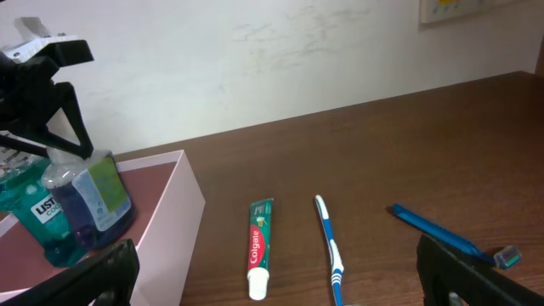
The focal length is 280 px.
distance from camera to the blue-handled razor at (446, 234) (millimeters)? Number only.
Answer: 274
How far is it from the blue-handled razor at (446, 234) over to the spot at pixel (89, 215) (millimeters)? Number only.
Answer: 383
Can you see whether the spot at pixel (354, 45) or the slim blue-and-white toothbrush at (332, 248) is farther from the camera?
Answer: spot at pixel (354, 45)
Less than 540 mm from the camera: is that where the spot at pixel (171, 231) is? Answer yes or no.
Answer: Yes
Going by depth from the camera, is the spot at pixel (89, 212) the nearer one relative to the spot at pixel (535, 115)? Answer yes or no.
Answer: Yes
